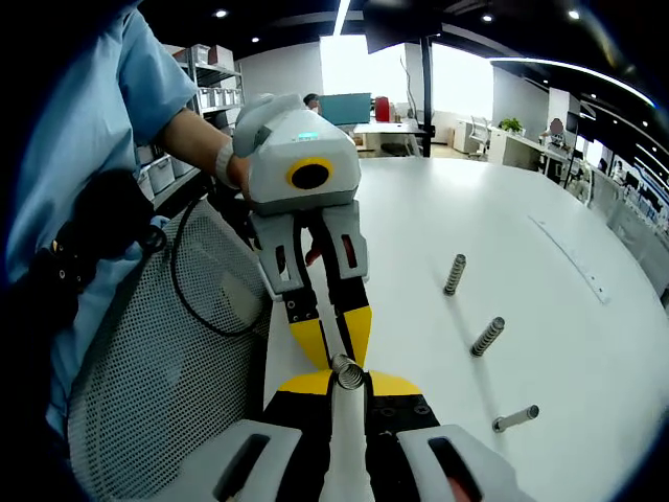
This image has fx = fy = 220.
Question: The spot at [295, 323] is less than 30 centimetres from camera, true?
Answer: yes

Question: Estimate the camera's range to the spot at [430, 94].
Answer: approximately 69.2 centimetres

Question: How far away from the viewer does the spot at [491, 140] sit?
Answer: approximately 260.2 centimetres

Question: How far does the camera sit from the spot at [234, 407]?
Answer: approximately 17.7 centimetres

